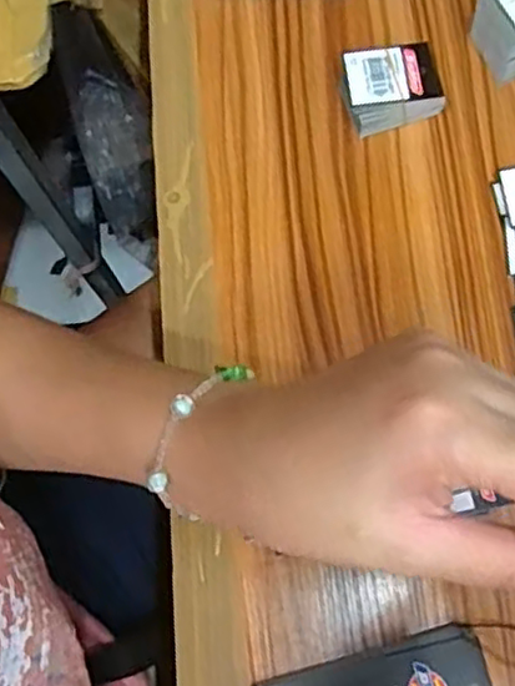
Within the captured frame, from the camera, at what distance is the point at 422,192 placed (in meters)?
0.457

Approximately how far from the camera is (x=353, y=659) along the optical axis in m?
0.380

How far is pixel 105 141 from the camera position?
2.236ft

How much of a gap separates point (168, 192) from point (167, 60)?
90mm

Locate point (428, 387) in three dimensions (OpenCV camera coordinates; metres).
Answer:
(0.044, 0.011, 0.197)

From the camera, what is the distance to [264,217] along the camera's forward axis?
17.85 inches

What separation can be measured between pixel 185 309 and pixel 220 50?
16.9 centimetres

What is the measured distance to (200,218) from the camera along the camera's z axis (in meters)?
0.455

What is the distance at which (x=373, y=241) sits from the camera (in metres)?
0.449

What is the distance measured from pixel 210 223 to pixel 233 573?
196 millimetres

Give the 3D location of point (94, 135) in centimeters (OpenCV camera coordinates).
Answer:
(-14.0, -17.8, 68.0)

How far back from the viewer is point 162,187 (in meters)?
0.460

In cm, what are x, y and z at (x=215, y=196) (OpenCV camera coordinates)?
(-2.4, -8.5, 45.9)

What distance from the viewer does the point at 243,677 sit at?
38.2 cm

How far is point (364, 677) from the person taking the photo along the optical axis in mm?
376

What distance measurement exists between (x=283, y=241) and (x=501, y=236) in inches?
4.98
